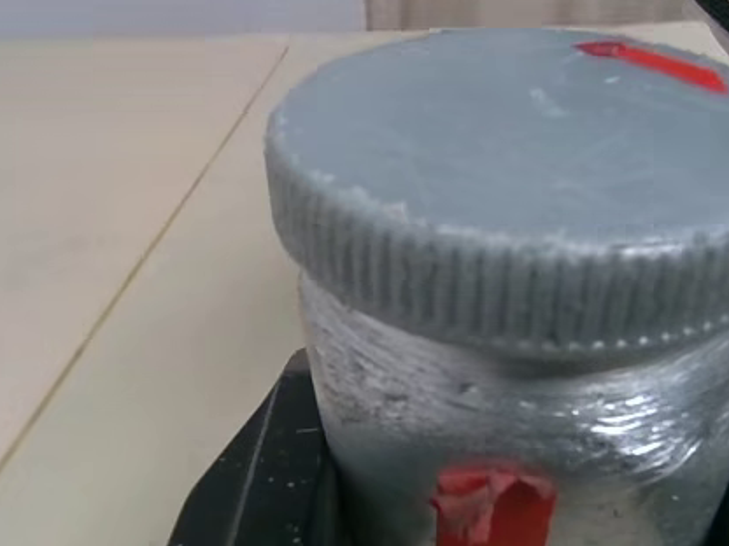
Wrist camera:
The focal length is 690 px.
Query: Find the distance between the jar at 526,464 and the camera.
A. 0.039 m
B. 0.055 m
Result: B
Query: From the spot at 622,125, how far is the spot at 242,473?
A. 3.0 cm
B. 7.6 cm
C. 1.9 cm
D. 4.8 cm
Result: D
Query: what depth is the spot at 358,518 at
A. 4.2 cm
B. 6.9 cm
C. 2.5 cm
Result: B
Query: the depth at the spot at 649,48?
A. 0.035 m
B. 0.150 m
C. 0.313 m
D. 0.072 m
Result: D
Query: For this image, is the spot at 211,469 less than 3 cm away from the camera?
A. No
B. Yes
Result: A
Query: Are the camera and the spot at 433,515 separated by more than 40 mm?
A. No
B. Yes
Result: B
